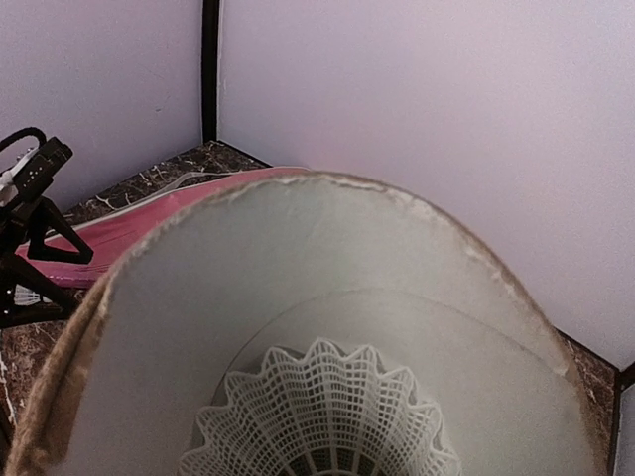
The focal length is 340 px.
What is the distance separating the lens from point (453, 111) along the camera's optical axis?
508 mm

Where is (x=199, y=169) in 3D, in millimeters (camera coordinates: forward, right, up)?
(751, -250, 161)

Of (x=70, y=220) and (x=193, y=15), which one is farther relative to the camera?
(x=193, y=15)

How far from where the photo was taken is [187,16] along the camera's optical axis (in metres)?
0.640

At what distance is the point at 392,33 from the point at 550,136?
0.313 m

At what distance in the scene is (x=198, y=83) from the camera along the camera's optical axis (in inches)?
30.98

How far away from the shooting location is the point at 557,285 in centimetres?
51.8

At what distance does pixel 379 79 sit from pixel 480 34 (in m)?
0.203

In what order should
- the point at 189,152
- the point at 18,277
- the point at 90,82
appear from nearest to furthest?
the point at 18,277 → the point at 90,82 → the point at 189,152

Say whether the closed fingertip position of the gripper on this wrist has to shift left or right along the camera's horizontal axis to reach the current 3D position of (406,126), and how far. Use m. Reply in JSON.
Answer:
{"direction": "right", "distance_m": 0.178}

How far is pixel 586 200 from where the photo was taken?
0.425 meters

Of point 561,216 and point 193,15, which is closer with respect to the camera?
point 561,216

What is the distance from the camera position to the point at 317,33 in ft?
1.897

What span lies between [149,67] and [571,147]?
0.839 m

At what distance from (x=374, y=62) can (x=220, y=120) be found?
0.474m

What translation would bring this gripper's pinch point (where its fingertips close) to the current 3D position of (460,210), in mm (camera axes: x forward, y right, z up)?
(493, 283, 104)

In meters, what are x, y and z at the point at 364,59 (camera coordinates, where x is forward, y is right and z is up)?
(0.555, 0.103, 0.327)

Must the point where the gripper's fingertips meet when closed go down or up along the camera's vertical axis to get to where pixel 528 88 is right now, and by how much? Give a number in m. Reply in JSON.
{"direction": "up", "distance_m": 0.282}

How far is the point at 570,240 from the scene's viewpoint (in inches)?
18.56

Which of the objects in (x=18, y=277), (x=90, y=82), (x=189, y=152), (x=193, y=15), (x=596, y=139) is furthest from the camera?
(x=189, y=152)

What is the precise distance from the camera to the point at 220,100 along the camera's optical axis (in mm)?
826

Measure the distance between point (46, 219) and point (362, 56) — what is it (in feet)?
1.823

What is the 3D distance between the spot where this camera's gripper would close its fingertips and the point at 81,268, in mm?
529

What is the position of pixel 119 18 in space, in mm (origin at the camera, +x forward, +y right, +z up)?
(513, -380, 445)

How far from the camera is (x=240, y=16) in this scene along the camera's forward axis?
65.5 cm

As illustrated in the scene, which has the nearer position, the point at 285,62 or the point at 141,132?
the point at 285,62

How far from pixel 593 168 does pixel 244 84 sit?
74.6cm
